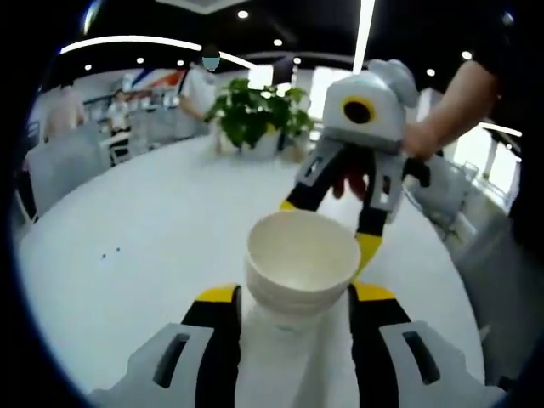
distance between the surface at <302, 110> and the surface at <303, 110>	3mm
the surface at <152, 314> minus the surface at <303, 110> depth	-432mm
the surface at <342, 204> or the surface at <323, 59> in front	the surface at <342, 204>
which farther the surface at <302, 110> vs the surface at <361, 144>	the surface at <302, 110>
